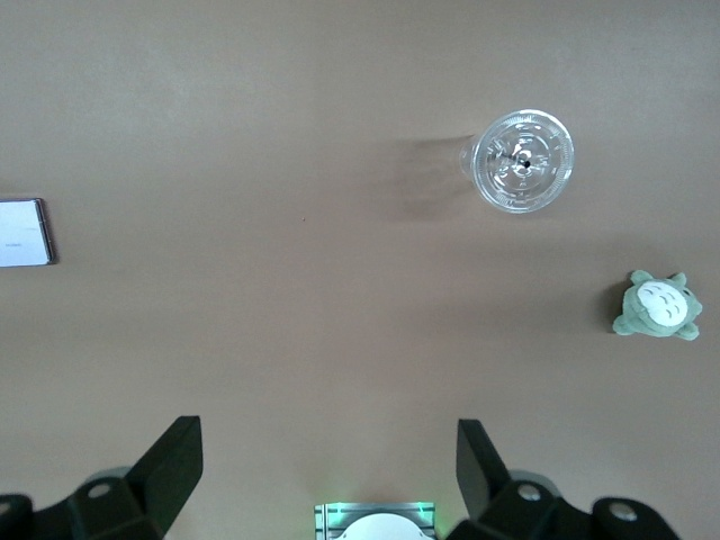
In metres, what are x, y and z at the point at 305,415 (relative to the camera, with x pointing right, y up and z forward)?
(-0.087, -0.217, 0.656)

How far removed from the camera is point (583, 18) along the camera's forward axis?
1.692ft

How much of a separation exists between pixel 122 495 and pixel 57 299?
61.2 centimetres

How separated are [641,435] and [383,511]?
42.7 cm

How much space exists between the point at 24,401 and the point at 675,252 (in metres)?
0.962

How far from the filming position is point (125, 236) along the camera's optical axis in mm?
576

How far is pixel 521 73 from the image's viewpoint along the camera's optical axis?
0.531m

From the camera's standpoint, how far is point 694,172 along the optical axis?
56.9 cm

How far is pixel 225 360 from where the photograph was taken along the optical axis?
0.628 meters

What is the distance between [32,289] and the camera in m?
0.593

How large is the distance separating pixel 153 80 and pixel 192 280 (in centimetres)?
25.5

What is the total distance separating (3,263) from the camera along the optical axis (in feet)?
1.843

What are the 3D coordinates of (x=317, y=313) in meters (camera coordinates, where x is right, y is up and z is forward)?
(-0.063, -0.058, 0.610)

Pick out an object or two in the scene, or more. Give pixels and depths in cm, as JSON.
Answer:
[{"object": "phone", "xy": [25, 233], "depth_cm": 55.4}, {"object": "table", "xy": [327, 474], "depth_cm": 68.8}]

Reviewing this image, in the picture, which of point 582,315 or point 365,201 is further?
point 582,315

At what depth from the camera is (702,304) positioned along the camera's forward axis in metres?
0.620

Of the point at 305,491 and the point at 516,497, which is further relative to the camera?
the point at 305,491

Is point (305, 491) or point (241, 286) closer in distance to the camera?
point (241, 286)
